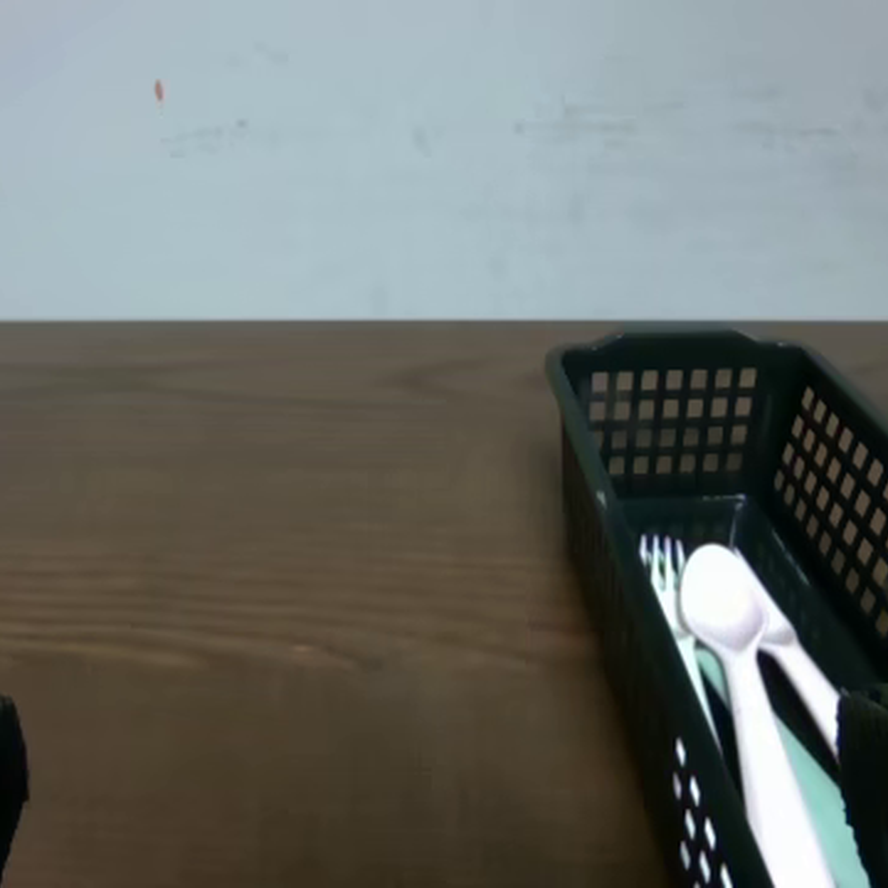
How far apart sideways are the gripper tips and the black basket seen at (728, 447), and in what direction?
Options: 13.9cm to the left | 13.9cm to the right
13.9cm to the right
How far apart sideways are the gripper tips and the white spoon seen at (723, 615), and in what direction?
Options: 10.8cm to the right | 10.8cm to the left
10.8cm to the right
Approach-axis distance from fingertips to the white spoon seen at (723, 615), please.
Options: 10.5cm | 18.5cm | 6.0cm | 32.5cm
18.5cm
